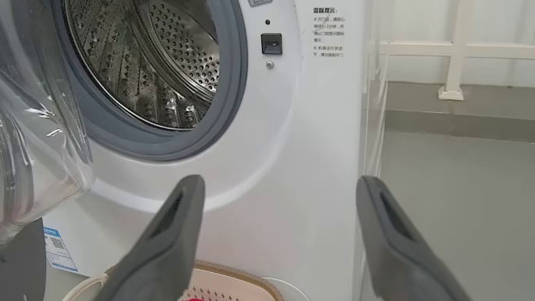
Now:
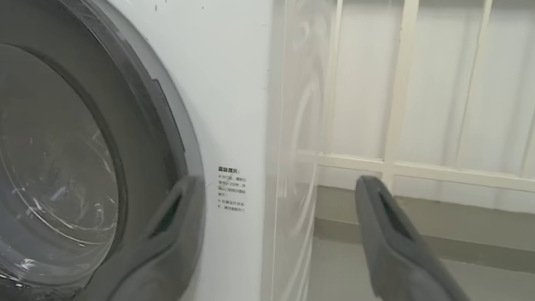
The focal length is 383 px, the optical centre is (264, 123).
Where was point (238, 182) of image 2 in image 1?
[336, 23]
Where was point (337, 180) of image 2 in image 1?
[401, 69]
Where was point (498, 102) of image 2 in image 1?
out of view
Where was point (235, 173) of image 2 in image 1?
[333, 13]
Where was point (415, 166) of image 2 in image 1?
[489, 46]
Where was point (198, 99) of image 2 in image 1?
out of view
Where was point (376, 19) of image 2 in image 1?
out of view
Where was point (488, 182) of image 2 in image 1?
out of view
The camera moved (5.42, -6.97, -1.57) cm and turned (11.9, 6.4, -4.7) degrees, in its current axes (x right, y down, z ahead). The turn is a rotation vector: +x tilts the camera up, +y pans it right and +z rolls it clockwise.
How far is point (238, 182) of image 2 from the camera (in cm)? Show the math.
In image 1: (336, 23)
Lens distortion: small
Without the rotation = (336, 23) rotated by (-11.9, -6.4, 4.7) degrees = (295, 110)
Shift in y = 110 - 182 = -72 px
Pixels from centre = 110 - 123 = -13 px
Depth = (focal length * move down - pixels from centre * move ahead) / shift = (383 * (-6.97) - (-13) * (-1.57)) / (-72) = (-2669.51 - 20.41) / (-72) = -2689.92 / (-72) = 37.4 cm
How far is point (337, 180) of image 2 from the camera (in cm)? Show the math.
In image 1: (401, 69)
Lens distortion: small
Without the rotation = (401, 69) rotated by (-11.9, -6.4, 4.7) degrees = (354, 159)
Shift in y = 159 - 180 = -21 px
Pixels from centre = 159 - 123 = 36 px
Depth = (focal length * move down - pixels from centre * move ahead) / shift = (383 * (-6.97) - 36 * (-1.57)) / (-21) = (-2669.51 - (-56.52)) / (-21) = -2612.99 / (-21) = 124.4 cm
